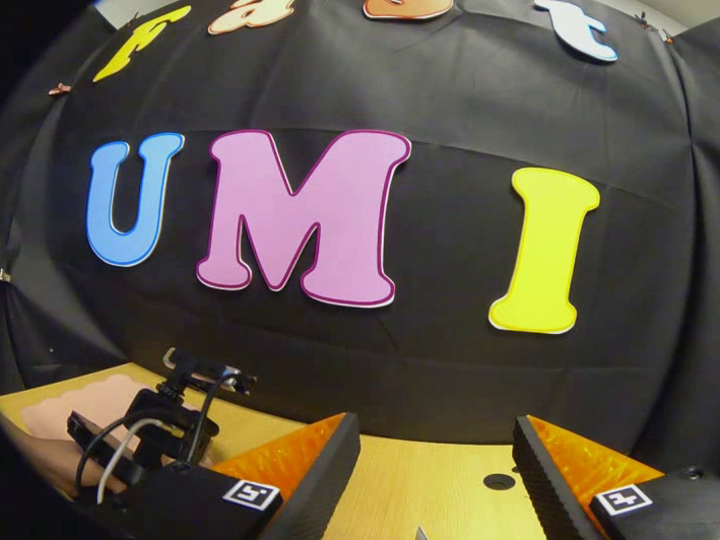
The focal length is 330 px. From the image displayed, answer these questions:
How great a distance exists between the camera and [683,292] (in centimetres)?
41.3

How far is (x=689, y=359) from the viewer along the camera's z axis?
0.382m

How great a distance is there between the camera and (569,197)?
0.443m

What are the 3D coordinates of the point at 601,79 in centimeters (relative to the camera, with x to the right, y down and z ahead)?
(46.7, -47.3, 41.6)

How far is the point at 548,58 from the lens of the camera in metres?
0.432

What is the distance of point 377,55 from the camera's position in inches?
18.88

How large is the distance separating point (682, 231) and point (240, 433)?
1.037 m

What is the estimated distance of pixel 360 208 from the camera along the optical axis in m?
0.489

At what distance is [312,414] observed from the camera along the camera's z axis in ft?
1.900

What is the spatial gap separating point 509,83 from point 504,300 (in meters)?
0.451

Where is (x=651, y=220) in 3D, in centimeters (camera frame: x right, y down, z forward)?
(54.4, -11.6, 42.0)

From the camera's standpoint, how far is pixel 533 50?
0.436 meters

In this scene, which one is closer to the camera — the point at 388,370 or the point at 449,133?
the point at 449,133

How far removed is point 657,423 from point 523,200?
661 millimetres

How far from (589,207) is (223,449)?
83.2 cm

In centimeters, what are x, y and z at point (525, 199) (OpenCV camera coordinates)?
(25.9, -13.2, 45.3)

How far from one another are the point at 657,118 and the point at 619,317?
20.77 inches

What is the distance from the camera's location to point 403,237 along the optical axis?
0.485 metres

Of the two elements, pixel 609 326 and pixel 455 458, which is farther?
pixel 455 458

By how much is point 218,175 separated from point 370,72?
13.18 inches
